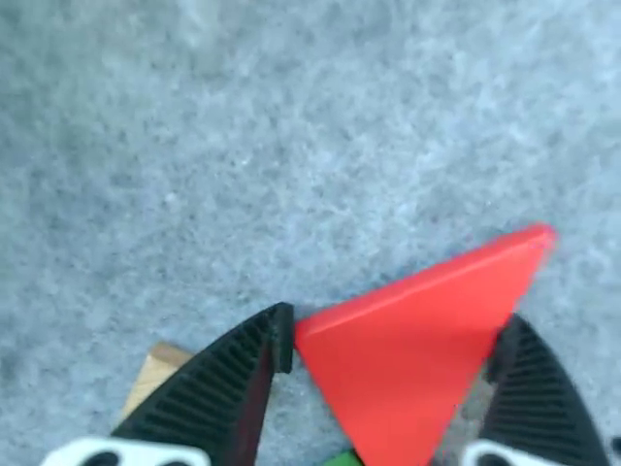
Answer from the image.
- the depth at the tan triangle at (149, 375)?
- Approximately 11.8 cm.
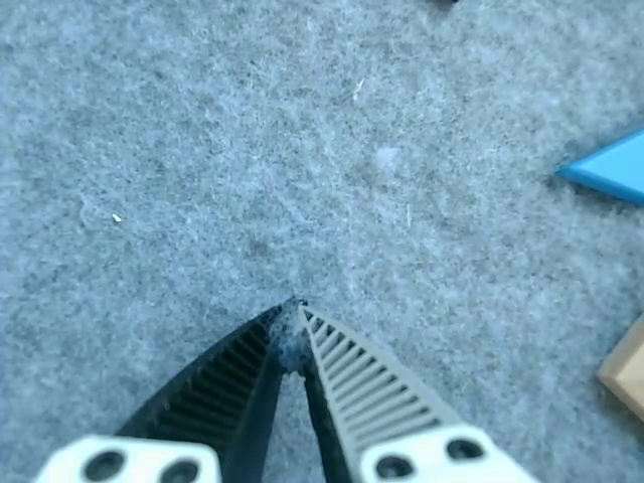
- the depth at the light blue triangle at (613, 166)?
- Approximately 13.2 cm.
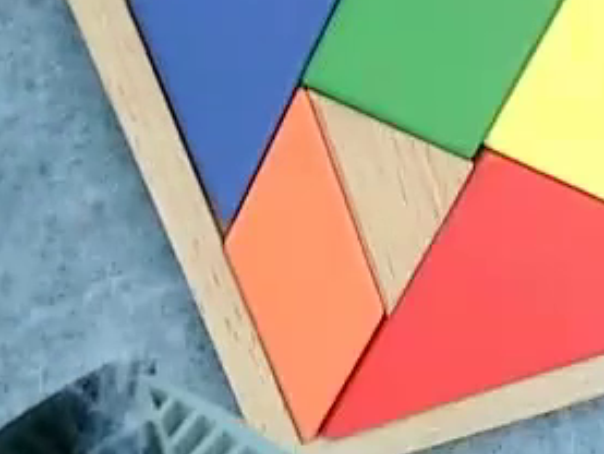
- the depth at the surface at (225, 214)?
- Approximately 18.7 cm.
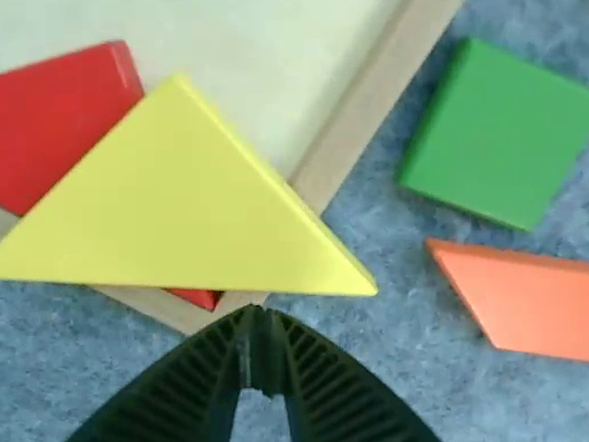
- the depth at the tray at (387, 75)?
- Approximately 11.1 cm.
